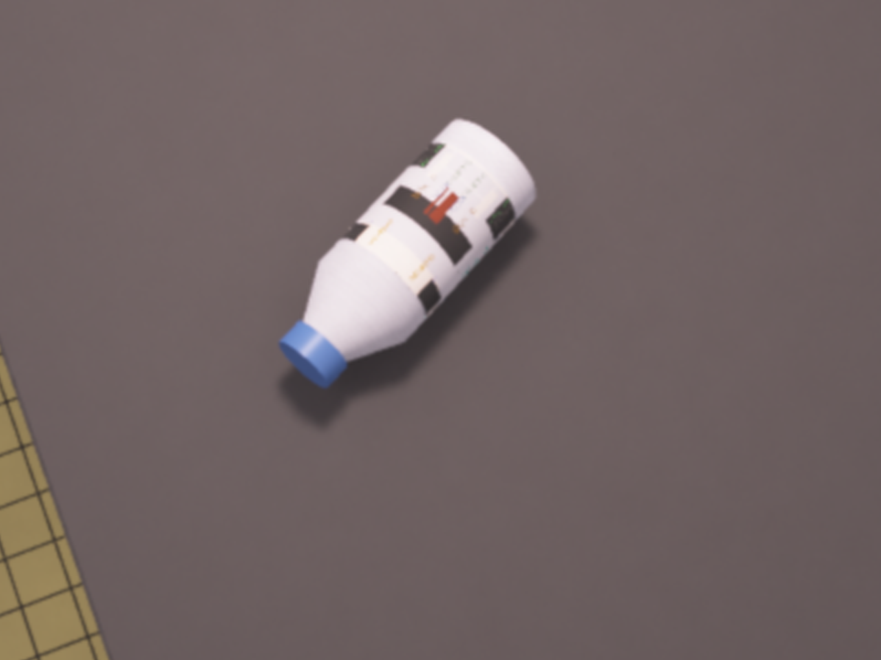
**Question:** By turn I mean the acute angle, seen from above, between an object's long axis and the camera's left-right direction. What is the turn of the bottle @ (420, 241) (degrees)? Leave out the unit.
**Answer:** 50

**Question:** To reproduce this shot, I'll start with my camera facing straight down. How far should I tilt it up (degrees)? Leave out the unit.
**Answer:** 19

